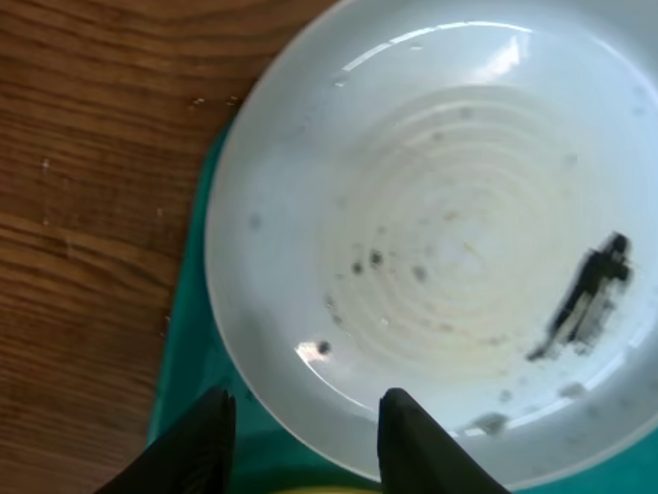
**What distance is the spot at (60, 166) from the camera at?
1: 11.8 centimetres
2: 17.8 centimetres**
2

**What distance is the smeared light blue plate at (461, 203) from the camera at?
1: 32.7 centimetres
2: 17.8 centimetres**
2

**What distance is the spot at (209, 314) from the camera at?
1: 8.5 centimetres
2: 18.7 centimetres**
2

